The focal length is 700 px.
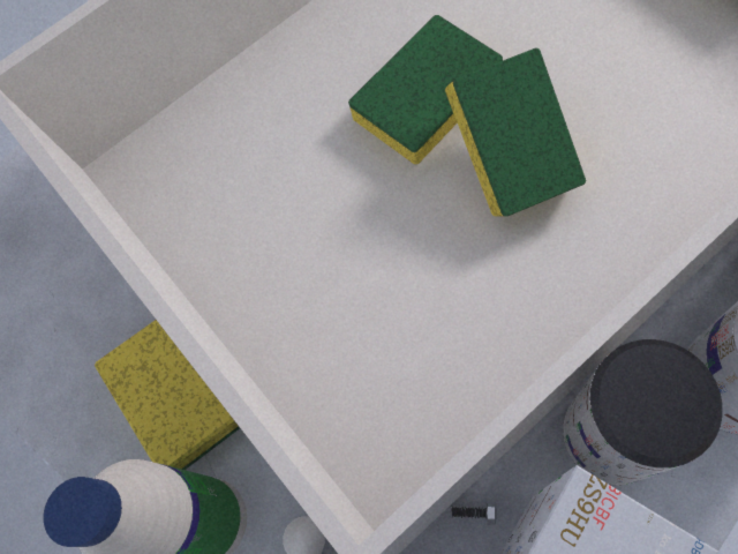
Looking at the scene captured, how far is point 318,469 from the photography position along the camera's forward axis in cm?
44.8

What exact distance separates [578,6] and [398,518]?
449 mm

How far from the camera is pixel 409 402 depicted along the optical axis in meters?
0.485

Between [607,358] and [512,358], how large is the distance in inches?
4.98

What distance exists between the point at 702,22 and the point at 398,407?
1.308 ft

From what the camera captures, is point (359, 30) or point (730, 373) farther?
point (359, 30)

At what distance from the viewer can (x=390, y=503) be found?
0.463 m

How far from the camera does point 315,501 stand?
1.170 ft

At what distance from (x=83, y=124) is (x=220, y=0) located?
0.142m

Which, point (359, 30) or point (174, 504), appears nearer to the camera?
point (174, 504)

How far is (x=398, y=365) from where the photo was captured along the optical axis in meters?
0.495

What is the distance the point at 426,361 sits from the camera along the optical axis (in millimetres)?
493

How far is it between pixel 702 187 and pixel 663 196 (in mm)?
30

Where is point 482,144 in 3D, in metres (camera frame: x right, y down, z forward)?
(0.079, -0.092, 0.485)

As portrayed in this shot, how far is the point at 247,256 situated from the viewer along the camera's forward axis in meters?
0.541

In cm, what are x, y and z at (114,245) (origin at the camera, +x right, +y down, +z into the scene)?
(-14.9, -1.9, 42.4)

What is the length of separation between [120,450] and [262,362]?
0.114m

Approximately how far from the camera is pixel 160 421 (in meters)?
0.482

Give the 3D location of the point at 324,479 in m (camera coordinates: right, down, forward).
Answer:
(-0.027, 0.124, 0.433)

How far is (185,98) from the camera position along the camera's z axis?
60.0 centimetres
